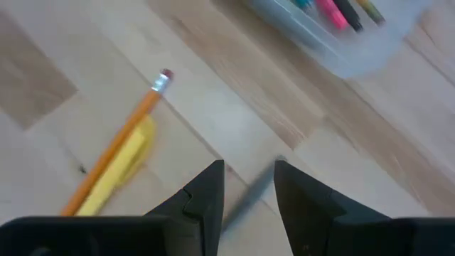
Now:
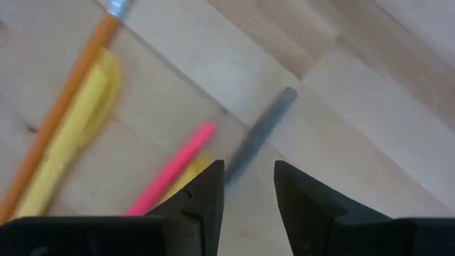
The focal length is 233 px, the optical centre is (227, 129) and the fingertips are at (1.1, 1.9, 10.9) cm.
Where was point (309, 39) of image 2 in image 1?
[302, 118]
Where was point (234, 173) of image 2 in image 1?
[234, 219]
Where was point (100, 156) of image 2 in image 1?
[131, 197]
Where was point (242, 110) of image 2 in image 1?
[244, 170]
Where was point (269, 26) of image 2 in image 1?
[272, 107]
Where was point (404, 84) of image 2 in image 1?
[375, 158]
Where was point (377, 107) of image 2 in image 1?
[353, 176]
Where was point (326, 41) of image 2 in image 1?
[316, 120]
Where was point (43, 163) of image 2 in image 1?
[87, 199]
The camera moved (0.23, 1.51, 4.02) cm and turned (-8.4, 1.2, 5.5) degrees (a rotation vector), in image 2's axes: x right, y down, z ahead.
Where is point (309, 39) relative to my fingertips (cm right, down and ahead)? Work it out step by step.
In image 1: (302, 118)
Lens distortion: small
Without the rotation = (302, 118) rotated by (8.4, -1.2, -5.5) degrees = (295, 76)
Parallax in y = 76 − 39 = 37 px
Pixels from centre = 76 − 129 = -53 px
Depth = (focal length × move down − pixels from centre × move ahead) ÷ parallax = (233 × 1.51 − (-53) × 4.02) ÷ 37 = (351.83 − (-213.06)) ÷ 37 = 564.89 ÷ 37 = 15.3 cm
Right of the camera = (x − centre x) × depth ÷ focal length = (309 − 227) × 15.3 ÷ 233 = 5.4 cm
Down from the camera = (y − centre y) × depth ÷ focal length = (39 − 129) × 15.3 ÷ 233 = -5.9 cm
Offset = (right, down, depth) − fingertips = (5.4, -5.9, 15.3) − (1.1, 1.9, 10.9) = (4.3, -7.8, 4.4) cm
Is that point where the fingertips would close? no
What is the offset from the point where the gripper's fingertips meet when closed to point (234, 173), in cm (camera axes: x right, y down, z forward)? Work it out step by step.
In image 1: (234, 219)
Lens distortion: small
Without the rotation = (234, 219) rotated by (8.4, -1.2, -5.5) degrees = (236, 181)
Parallax in y = 181 − 173 = 8 px, too small to triangulate
Depth by eye ≈ 13.4 cm
Right of the camera = (x − centre x) × depth ÷ focal length = (234 − 227) × 13.4 ÷ 233 = 0.4 cm
Down from the camera = (y − centre y) × depth ÷ focal length = (173 − 129) × 13.4 ÷ 233 = 2.5 cm
Offset = (right, down, depth) − fingertips = (0.4, 2.5, 13.4) − (1.1, 1.9, 10.9) = (-0.7, 0.6, 2.5) cm
Is that point where the fingertips would close? no
